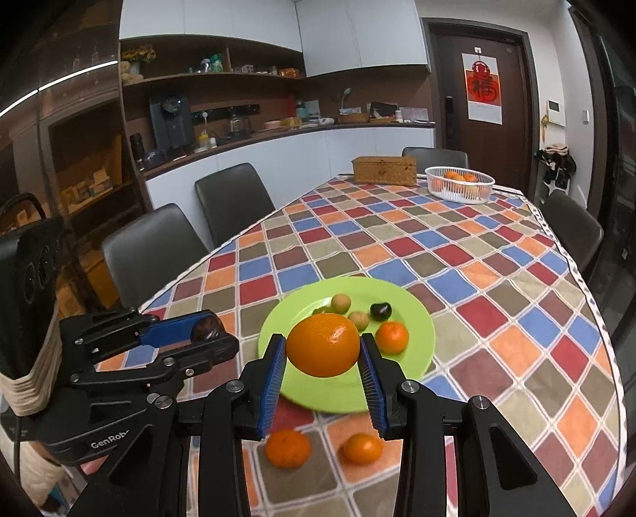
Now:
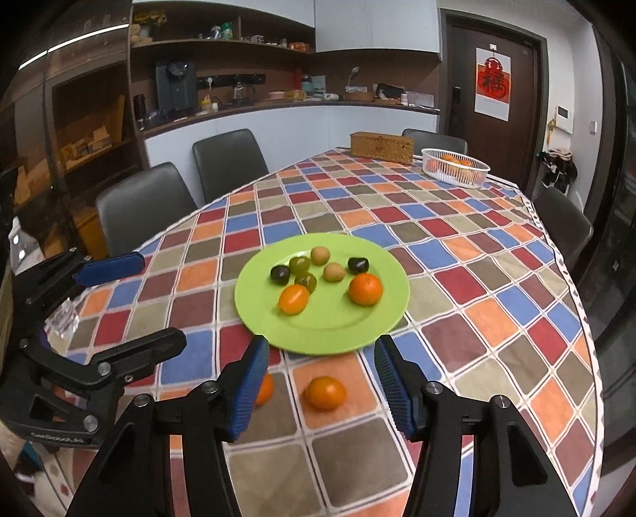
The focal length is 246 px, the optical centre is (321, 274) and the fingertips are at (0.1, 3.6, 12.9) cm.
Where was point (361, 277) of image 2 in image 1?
[386, 324]
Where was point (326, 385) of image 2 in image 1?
[363, 442]
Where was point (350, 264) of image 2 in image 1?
[373, 310]
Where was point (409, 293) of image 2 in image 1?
[434, 333]
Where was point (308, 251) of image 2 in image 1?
[328, 300]
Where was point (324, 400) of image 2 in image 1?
[362, 455]
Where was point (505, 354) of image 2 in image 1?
[531, 381]
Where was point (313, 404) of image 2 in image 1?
[351, 459]
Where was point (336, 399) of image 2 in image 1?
[373, 453]
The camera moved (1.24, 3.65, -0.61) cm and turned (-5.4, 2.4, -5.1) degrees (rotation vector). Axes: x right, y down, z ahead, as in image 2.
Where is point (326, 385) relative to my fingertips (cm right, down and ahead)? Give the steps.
In image 1: (363, 442)
Lens distortion: too large to triangulate
Estimated depth ≈ 19.3 cm
Right of the camera ≈ 0.4 cm
Down from the camera ≈ 9.5 cm
Offset = (right, down, depth) - fingertips = (0.4, 9.5, 19.3) - (0.1, 3.6, 12.9) = (0.3, 5.9, 6.4) cm
Would closing now pinch that exact spot? no
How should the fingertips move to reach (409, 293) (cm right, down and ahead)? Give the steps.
In image 1: (434, 333)
Lens distortion: too large to triangulate
Estimated depth ≈ 28.2 cm
Right of the camera ≈ 10.5 cm
Down from the camera ≈ 2.3 cm
Offset = (right, down, depth) - fingertips = (10.5, 2.3, 28.2) - (0.1, 3.6, 12.9) = (10.4, -1.3, 15.3) cm
Would closing now pinch that exact spot? no
